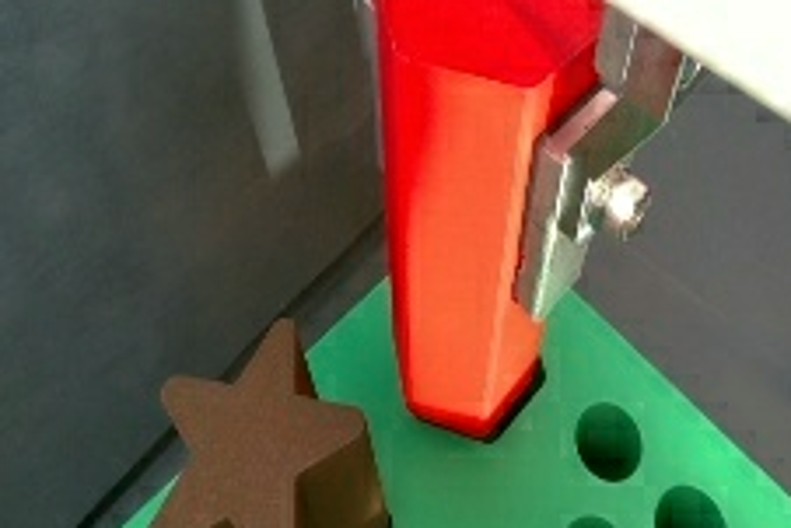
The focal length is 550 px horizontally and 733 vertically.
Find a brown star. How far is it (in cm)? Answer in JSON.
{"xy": [278, 494], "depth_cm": 12.6}
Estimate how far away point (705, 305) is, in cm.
26.7
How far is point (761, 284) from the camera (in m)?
0.271
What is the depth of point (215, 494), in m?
0.126
